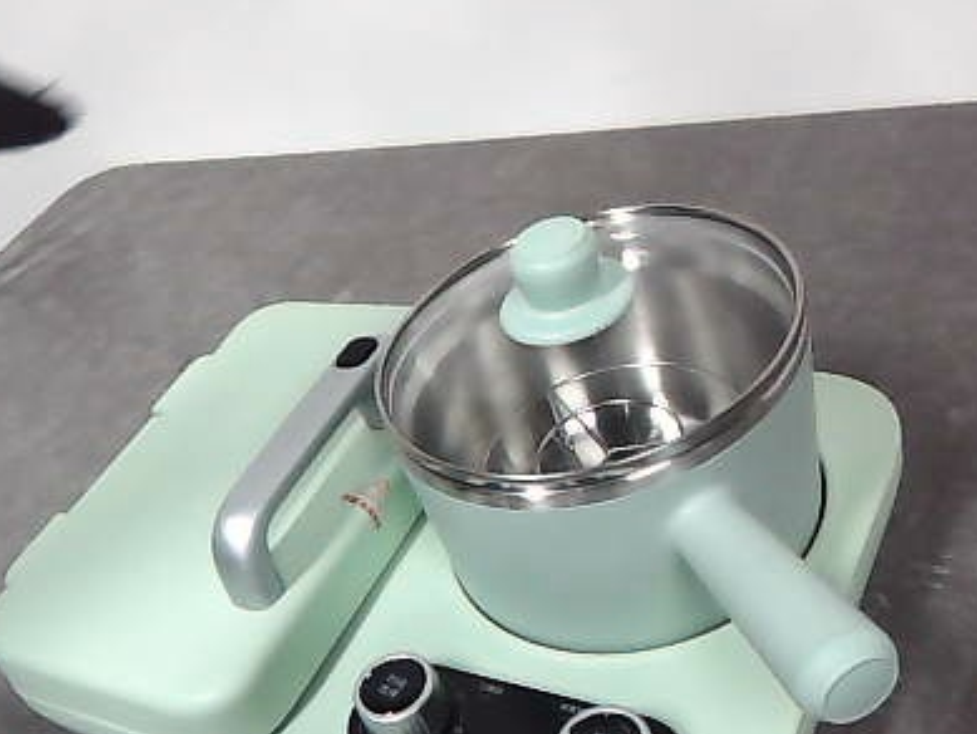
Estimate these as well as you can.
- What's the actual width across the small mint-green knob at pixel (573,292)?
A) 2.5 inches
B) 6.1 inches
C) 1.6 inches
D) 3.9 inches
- C) 1.6 inches
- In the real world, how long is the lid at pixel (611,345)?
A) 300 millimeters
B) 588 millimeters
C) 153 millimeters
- C) 153 millimeters
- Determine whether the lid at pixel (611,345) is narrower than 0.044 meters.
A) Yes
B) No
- B) No
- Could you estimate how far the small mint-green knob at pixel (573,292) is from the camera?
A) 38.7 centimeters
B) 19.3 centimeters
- A) 38.7 centimeters
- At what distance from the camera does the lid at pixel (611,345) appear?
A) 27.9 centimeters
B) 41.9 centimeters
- B) 41.9 centimeters
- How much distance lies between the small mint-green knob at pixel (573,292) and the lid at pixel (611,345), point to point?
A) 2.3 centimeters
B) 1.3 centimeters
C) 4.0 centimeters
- C) 4.0 centimeters
